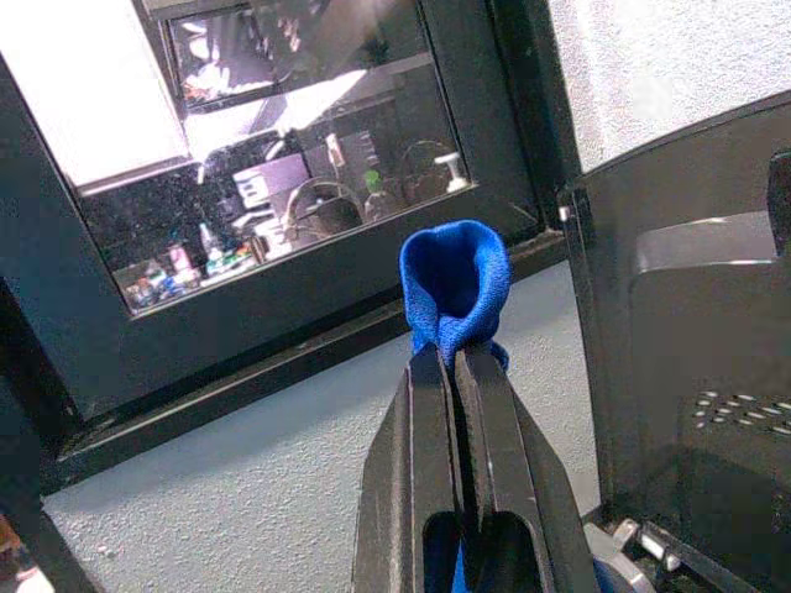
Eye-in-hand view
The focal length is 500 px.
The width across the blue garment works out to 24 mm.
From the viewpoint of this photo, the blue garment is 119 mm away.
